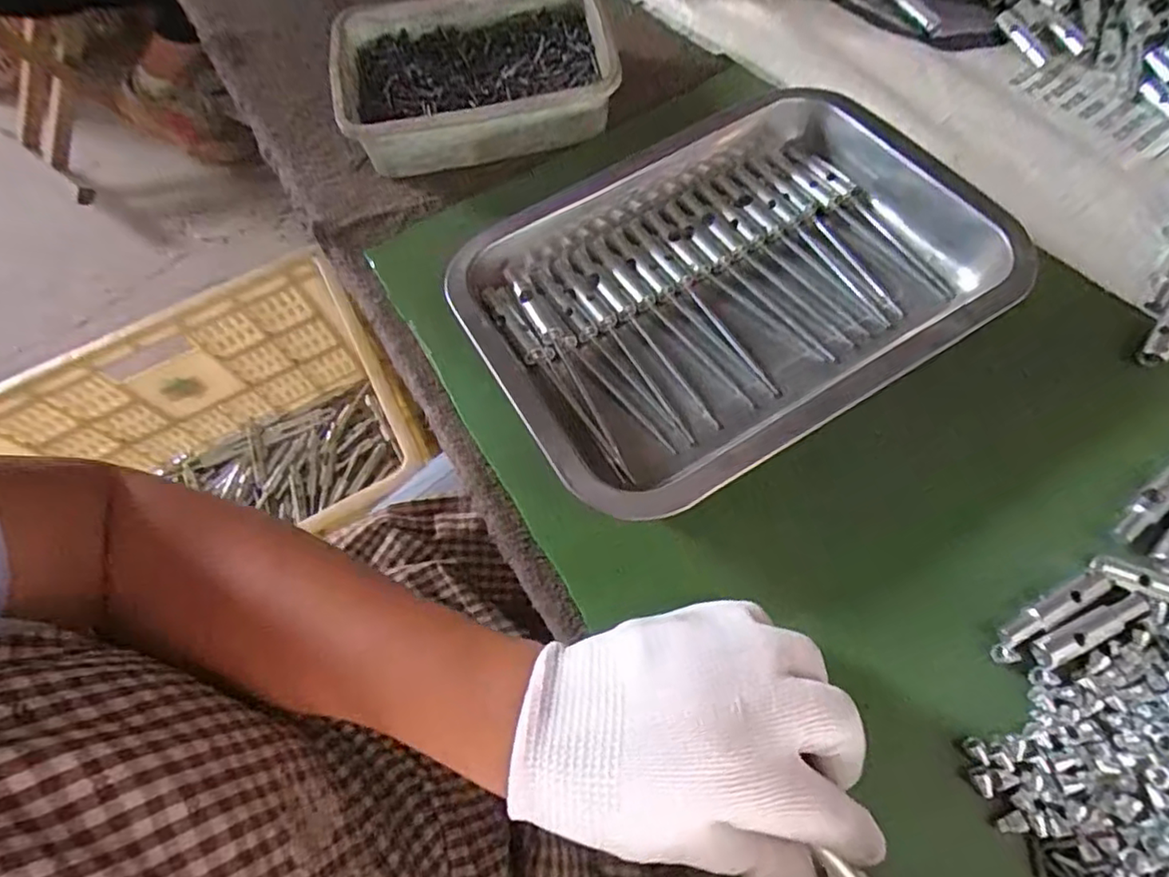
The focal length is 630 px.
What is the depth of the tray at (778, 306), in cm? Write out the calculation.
Endpoints: (525, 427), (949, 166)
True size ≈ 25.7 cm
Size in the image = √((949 - 525)² + (427 - 166)²) = 498 px
Depth = focal length × true size / size in the image = 630 × 25.7 / 498 = 32.5 cm
